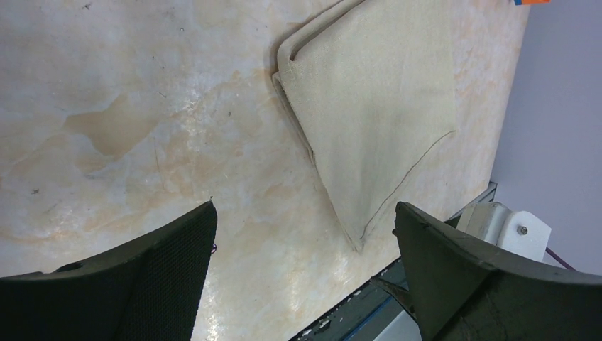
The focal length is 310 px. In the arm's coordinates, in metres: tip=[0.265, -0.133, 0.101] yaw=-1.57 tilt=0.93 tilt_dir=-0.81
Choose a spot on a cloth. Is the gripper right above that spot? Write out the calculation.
Cloth: pixel (362, 78)
Where the gripper would land: (215, 172)
Offset right in the image ≈ 0.159 m
Offset up in the image ≈ 0.062 m
Image right, in the arm's axes = (cos(yaw), sin(yaw)) = (cos(-1.57), sin(-1.57)) = (0.001, -1.000)
Image up, in the arm's axes = (-sin(yaw), cos(yaw)) = (1.000, 0.001)
Move = offset right · image right + offset up · image up = 0.159 · (0.001, -1.000) + 0.062 · (1.000, 0.001) = (0.062, -0.159) m
Target = tip + move = (0.265, -0.133) + (0.062, -0.159) = (0.327, -0.292) m
Length of the move = √(0.062² + (-0.159)²) = 0.171 m
Lined up (within 0.02 m)? 0.171 ≥ 0.02, so no
